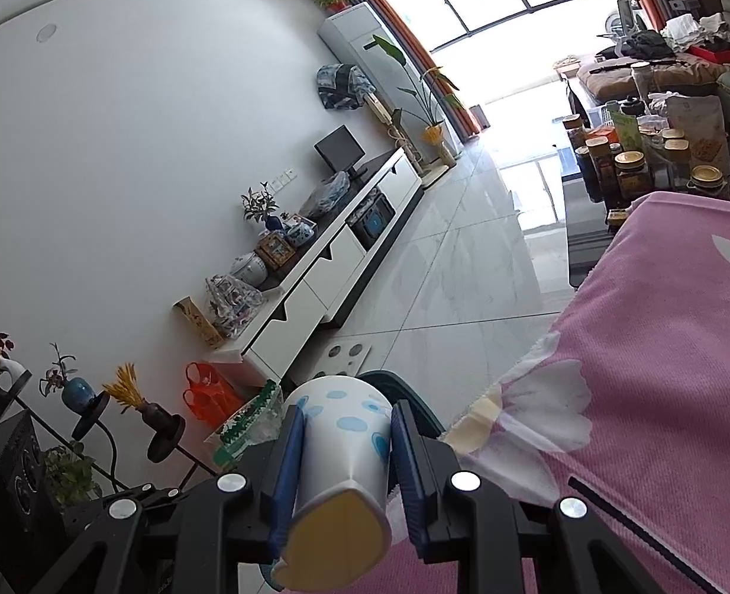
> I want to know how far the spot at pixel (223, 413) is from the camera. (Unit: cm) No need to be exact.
Somewhere near 134 cm.
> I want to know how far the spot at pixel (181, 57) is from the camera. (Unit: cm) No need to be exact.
Somewhere near 169 cm.
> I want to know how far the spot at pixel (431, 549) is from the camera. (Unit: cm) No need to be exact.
Somewhere near 6 cm.
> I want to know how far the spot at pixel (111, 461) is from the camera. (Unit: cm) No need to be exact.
Somewhere near 116 cm.
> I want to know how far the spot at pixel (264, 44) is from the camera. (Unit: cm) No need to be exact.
Somewhere near 219 cm.
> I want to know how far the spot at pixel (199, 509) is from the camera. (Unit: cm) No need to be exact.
Somewhere near 6 cm.
